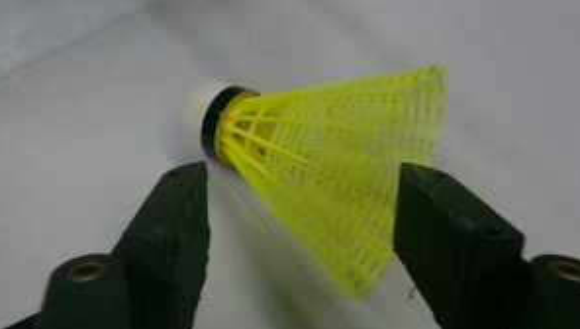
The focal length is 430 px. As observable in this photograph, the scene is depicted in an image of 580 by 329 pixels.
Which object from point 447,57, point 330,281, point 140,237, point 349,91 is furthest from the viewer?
point 447,57

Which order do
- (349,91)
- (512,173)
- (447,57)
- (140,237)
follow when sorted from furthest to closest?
(447,57) → (512,173) → (349,91) → (140,237)

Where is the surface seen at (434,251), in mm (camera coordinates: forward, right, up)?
(83, 27, -17)

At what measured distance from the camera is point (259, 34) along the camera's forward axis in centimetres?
18.2

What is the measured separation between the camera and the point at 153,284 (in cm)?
6.7

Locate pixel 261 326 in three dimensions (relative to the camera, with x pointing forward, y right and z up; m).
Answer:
(0.124, -0.008, -0.048)

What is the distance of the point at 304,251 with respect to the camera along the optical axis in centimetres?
13.6

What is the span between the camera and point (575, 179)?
0.156 m

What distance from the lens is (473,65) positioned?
180mm

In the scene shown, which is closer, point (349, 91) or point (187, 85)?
point (349, 91)

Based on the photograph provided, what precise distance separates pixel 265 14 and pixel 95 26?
0.242ft

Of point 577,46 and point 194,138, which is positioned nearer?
point 194,138

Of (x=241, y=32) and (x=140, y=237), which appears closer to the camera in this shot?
(x=140, y=237)

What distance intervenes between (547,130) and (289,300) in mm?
118

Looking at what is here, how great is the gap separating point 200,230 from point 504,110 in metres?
0.135

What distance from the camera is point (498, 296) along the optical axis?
72mm

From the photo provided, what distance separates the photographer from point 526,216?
14.7 centimetres

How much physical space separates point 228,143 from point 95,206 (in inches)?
2.03

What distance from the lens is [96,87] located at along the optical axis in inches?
6.43

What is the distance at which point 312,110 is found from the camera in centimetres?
11.5

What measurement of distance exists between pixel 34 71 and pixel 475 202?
0.167 m

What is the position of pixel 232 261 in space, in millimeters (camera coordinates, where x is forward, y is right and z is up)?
(133, -18, -31)
